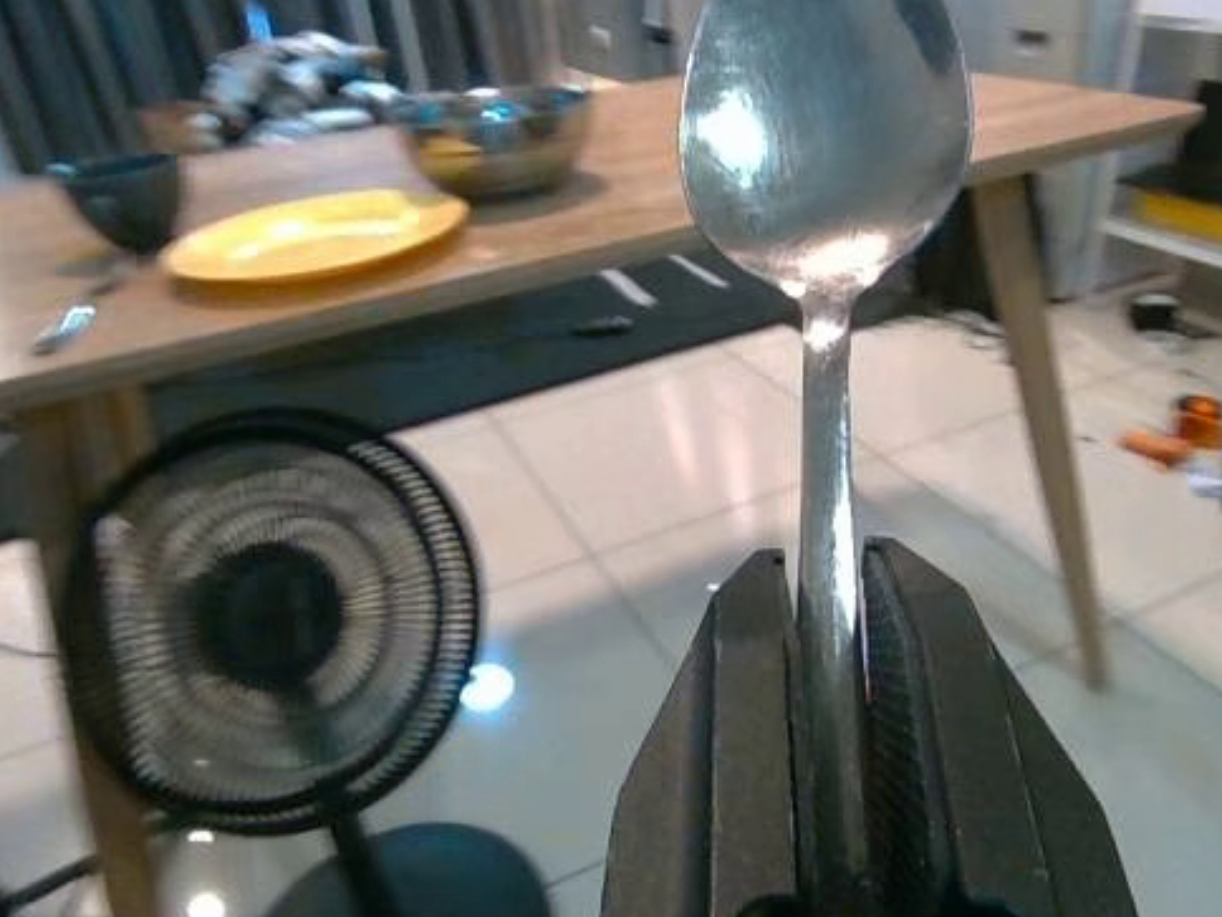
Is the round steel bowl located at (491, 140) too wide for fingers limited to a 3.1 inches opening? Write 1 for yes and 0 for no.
1

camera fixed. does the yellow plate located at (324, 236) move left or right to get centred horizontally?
Right

